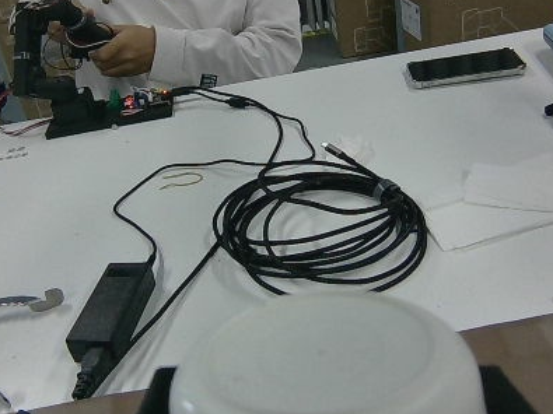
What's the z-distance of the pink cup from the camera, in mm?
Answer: I can't find the pink cup in this picture.
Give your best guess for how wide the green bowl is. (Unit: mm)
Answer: This image doesn't seem to have a green bowl in it.
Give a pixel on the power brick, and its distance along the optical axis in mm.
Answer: <108, 308>, 600 millimetres
